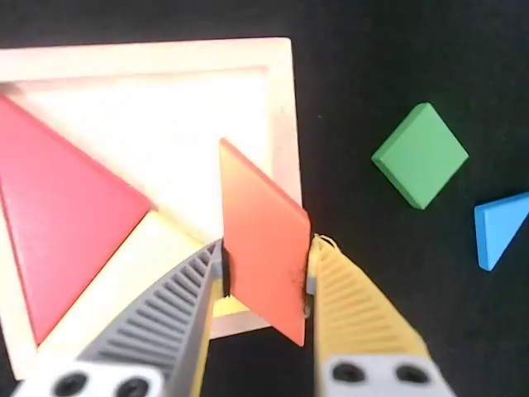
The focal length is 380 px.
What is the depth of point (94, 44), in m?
0.14
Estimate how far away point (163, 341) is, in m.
0.09
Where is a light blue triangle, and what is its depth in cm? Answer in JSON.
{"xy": [496, 228], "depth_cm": 19.2}
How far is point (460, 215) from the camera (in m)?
0.20
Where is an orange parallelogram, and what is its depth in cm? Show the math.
Pixel: (261, 217)
Endpoints: (223, 243), (310, 240)
Span in the image = √((310 − 223)² + (243 − 240)²) = 87 px
True span ≈ 3.0 cm
Distance from the camera = focal length × true span / span in the image = 380 × 3.0 / 87 = 13.1 cm
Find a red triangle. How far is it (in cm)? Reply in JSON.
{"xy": [59, 207], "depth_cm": 14.2}
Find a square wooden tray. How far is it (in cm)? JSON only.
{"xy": [282, 107], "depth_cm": 15.9}
